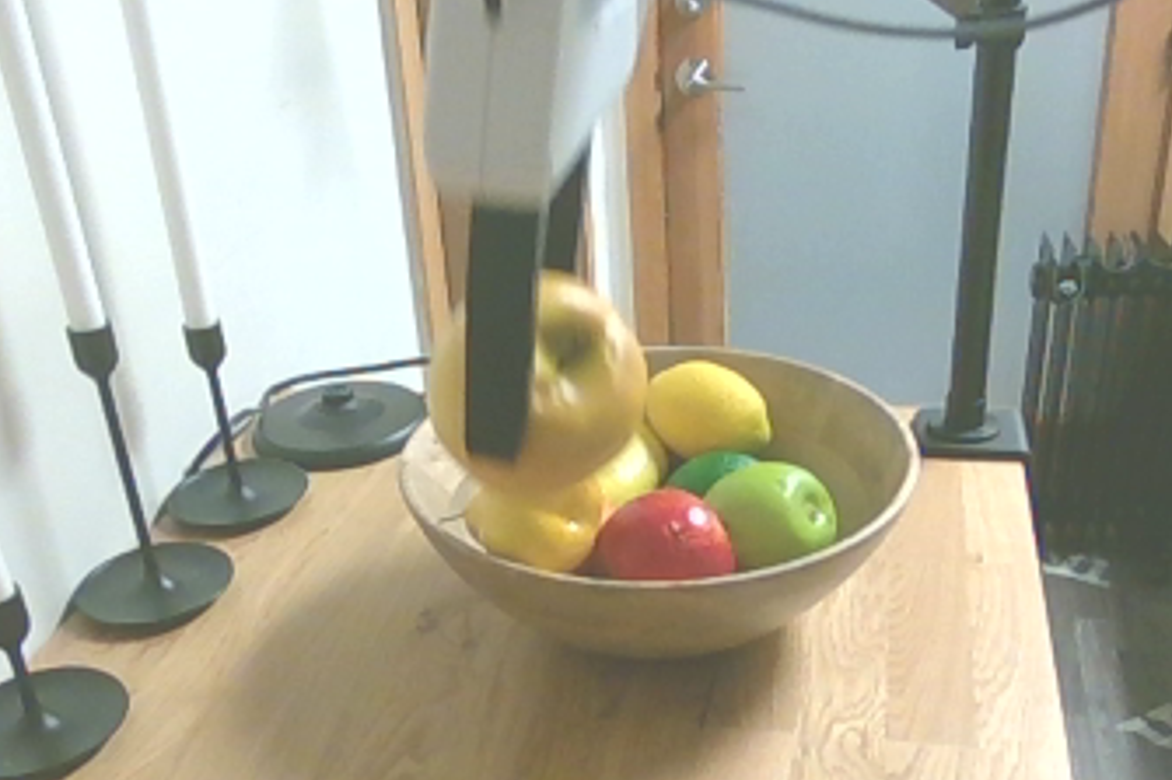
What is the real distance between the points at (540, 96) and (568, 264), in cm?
15.8
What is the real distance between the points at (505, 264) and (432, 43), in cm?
8.6
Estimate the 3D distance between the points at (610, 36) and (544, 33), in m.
0.108
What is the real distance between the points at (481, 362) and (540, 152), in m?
0.101
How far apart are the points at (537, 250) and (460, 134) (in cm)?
6.5
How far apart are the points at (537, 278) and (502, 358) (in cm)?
3.3
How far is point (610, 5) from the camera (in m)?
0.447
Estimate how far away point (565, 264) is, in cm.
52.0
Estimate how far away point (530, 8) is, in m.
0.355
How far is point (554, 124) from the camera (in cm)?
37.4
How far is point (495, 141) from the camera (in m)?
0.368
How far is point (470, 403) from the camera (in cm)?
46.8
